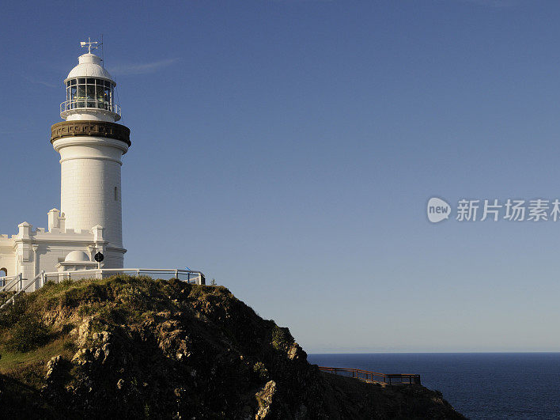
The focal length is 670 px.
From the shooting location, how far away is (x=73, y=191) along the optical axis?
51121 millimetres

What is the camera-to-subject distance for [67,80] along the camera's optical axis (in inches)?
2086

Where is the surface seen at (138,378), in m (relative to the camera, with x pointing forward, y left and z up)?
(30.42, 6.48, -7.69)

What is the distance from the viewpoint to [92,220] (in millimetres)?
50700

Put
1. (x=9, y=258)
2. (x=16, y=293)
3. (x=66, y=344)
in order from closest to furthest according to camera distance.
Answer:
(x=66, y=344) → (x=16, y=293) → (x=9, y=258)

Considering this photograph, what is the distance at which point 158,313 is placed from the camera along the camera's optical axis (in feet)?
112

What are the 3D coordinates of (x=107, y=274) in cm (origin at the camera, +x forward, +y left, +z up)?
(4345, 1121, -417)

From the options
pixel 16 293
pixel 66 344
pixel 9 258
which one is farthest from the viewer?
pixel 9 258

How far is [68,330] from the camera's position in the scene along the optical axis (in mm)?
32098

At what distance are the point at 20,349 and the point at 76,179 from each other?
2226 centimetres

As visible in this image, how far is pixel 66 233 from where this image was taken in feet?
159

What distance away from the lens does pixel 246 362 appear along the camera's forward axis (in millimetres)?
35237

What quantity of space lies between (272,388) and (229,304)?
23.0ft

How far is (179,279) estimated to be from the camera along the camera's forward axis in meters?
40.5

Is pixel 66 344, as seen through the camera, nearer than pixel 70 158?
Yes

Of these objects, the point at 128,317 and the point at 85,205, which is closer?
the point at 128,317

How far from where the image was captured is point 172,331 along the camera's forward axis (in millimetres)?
32770

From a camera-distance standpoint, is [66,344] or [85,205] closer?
[66,344]

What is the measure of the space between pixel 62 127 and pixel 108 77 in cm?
558

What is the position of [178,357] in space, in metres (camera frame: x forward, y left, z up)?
(32.08, 4.89, -7.08)

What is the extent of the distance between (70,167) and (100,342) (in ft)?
80.8

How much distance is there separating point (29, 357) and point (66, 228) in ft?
70.2

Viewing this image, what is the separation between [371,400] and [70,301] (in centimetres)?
2818
